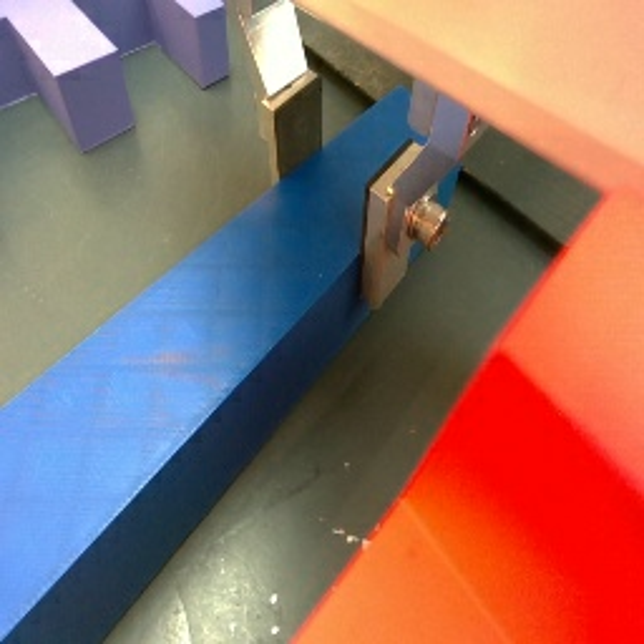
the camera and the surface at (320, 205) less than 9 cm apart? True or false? false
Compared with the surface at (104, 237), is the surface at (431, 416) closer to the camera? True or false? true
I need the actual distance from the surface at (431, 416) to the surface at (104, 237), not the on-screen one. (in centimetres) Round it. about 15 cm
